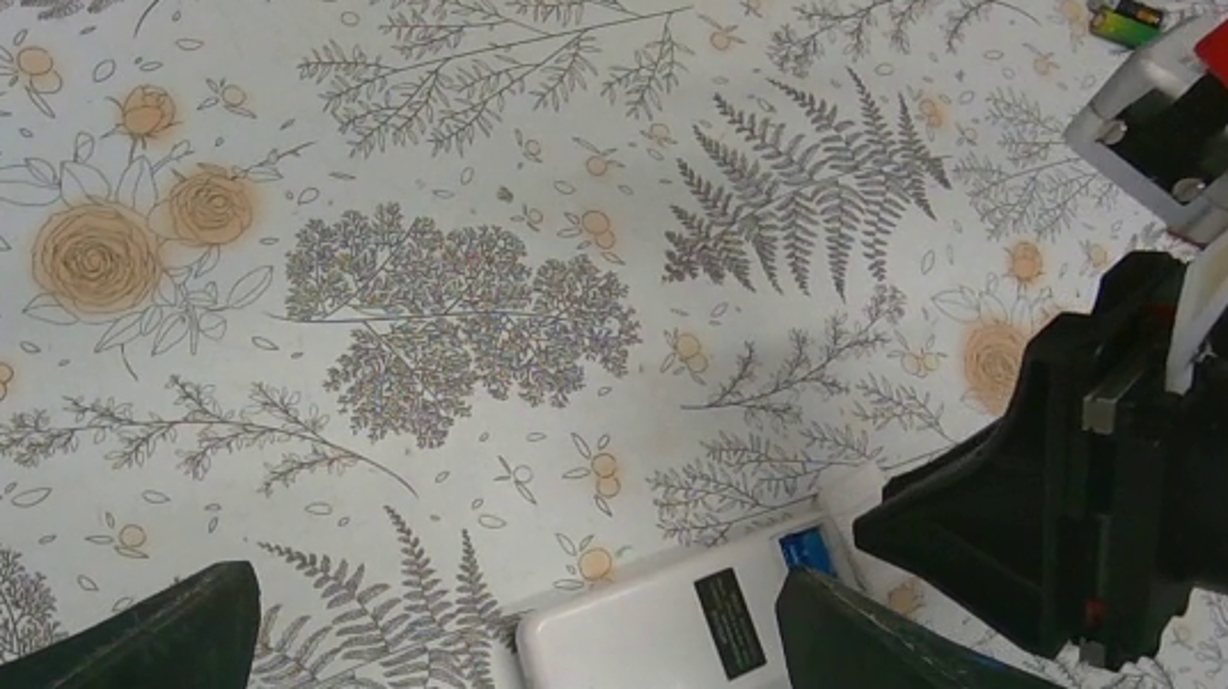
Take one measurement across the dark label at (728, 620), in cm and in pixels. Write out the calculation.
Actual size: about 3.5 cm
Edge pixels: (713, 576), (747, 671)
Size in pixels = sqrt((747 - 713)^2 + (671 - 576)^2) = 101 px
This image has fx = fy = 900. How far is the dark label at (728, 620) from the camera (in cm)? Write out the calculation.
Depth = focal length * actual size / size in pixels = 900 * 3.5 / 101 = 31.2 cm
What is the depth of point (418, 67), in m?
0.338
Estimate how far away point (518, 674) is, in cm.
31.2
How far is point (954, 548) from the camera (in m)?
0.283
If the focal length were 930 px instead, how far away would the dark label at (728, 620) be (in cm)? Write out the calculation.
Depth = focal length * actual size / size in pixels = 930 * 3.5 / 101 = 32.2 cm
